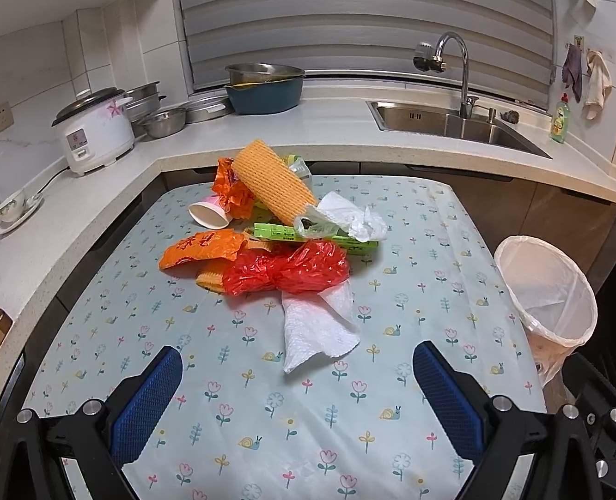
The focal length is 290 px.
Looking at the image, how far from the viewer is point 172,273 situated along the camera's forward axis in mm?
405

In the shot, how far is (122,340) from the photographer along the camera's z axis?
1.013ft

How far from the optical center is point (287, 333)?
0.275 metres

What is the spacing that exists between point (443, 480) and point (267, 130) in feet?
2.538

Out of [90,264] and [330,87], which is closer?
[90,264]

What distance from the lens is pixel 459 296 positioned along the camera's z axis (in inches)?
13.01

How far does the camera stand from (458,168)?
0.577 meters

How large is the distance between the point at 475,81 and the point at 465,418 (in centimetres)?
133.9

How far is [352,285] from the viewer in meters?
0.362

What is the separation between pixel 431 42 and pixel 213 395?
51.19 inches

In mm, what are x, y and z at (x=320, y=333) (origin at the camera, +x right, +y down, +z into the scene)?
(14, 88, 293)

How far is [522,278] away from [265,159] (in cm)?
56.3

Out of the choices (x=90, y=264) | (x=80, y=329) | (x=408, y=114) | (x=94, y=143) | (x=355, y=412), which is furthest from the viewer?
(x=408, y=114)

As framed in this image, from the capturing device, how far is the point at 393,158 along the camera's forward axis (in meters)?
0.587

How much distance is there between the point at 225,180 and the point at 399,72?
92.8 cm

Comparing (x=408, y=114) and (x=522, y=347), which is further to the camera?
(x=408, y=114)

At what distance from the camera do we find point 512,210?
0.638 metres

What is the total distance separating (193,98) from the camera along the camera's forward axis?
1.053 meters

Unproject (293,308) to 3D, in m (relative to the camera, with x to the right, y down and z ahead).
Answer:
(-0.016, 0.064, 0.310)

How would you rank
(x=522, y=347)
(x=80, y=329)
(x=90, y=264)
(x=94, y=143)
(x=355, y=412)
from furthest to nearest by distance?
(x=94, y=143)
(x=90, y=264)
(x=80, y=329)
(x=522, y=347)
(x=355, y=412)

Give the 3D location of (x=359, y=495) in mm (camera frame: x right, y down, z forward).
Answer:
(47, 207, 171)

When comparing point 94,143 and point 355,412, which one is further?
point 94,143

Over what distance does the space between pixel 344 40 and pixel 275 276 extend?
104.5 cm
